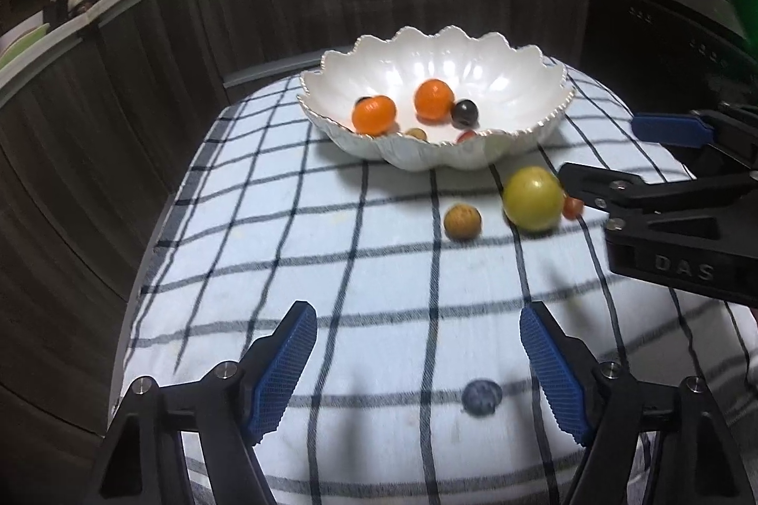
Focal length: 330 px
If the robot collected items in top-down order as shown in the photo, which of the blueberry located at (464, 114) or the small olive-coloured fruit located at (464, 224) would be collected earlier? -> the blueberry
In standard image coordinates, where y grows downward, which of the blueberry or the yellow-green fruit located at (534, 197) has the larger y value? -> the yellow-green fruit
